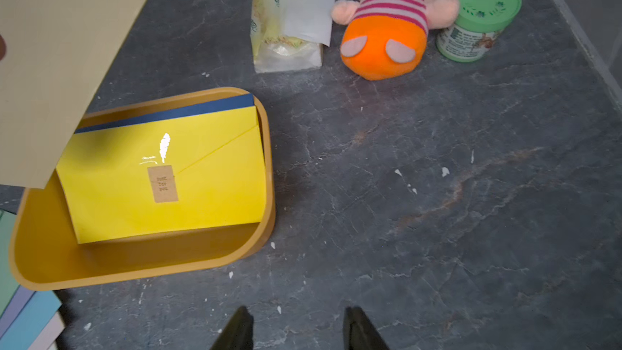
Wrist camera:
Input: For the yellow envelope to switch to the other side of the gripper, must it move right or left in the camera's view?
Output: right
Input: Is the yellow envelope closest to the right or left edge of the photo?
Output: left
